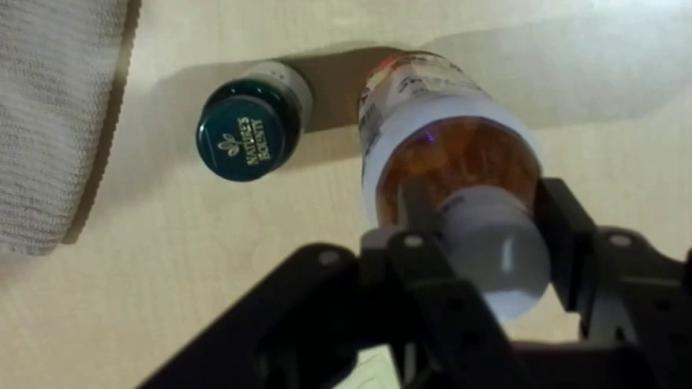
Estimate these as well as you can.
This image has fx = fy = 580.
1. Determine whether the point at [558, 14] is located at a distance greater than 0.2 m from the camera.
Yes
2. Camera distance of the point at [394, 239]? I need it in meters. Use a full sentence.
The z-distance from the camera to the point at [394, 239] is 0.129 m.
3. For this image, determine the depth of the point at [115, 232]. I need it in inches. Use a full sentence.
The camera is separated from the point at [115, 232] by 16.0 in.
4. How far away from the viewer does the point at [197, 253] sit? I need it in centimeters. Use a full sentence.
Along the camera's viewing axis, the point at [197, 253] is 41.0 cm out.
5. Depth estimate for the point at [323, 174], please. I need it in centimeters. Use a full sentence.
Looking through the camera, the point at [323, 174] is about 38.7 cm away.
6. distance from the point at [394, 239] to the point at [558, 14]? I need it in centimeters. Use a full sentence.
The distance of the point at [394, 239] from the point at [558, 14] is about 27.5 cm.
